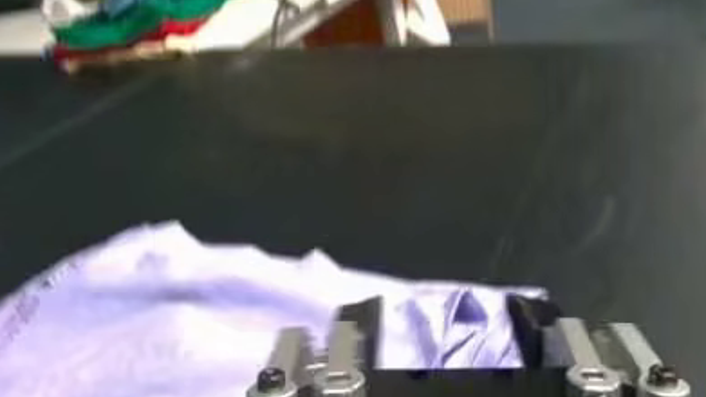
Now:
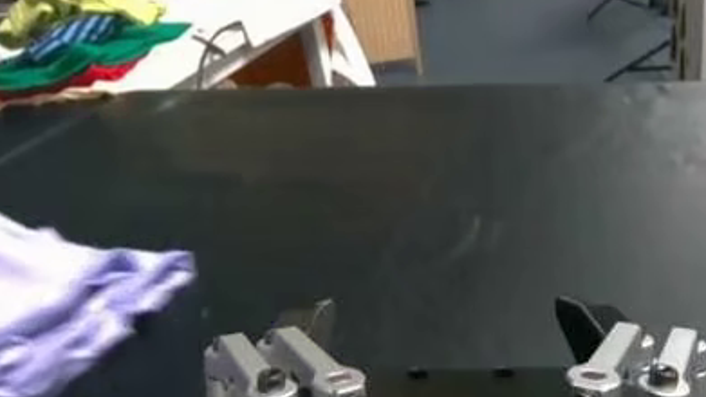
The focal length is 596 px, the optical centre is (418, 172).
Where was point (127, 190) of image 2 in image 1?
[201, 155]
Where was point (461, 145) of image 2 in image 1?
[577, 112]
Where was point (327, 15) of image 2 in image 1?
out of view
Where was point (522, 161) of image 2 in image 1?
[655, 133]
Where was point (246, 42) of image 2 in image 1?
out of view
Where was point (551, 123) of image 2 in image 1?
[686, 88]
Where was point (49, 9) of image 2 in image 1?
out of view
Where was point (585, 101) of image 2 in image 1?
out of view
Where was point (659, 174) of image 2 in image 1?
out of view
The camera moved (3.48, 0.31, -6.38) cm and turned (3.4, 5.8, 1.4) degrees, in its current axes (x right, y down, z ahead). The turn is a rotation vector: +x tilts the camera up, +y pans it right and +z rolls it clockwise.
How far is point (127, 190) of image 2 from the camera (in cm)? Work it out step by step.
Match in image 1: (201, 155)
Lens distortion: small
Corrected for the turn = (201, 155) rotated by (-3.4, -5.8, -1.4) degrees = (130, 197)
Parallax in y = 197 − 190 = 7 px, too small to triangulate
Depth ≈ 55.6 cm
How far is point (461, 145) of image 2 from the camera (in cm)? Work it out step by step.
Match in image 1: (577, 112)
Lens distortion: small
Corrected for the turn = (577, 112) rotated by (-3.4, -5.8, -1.4) degrees = (512, 145)
Parallax in x = 512 − 461 = 51 px
Pixels from centre = 512 − 418 = 94 px
Depth = (focal length × move right − pixels from centre × move ahead) ÷ parallax = (596 × 3.48 − 94 × (-6.38)) ÷ 51 = (2074.08 − (-599.72)) ÷ 51 = 2673.8 ÷ 51 = 52.4 cm
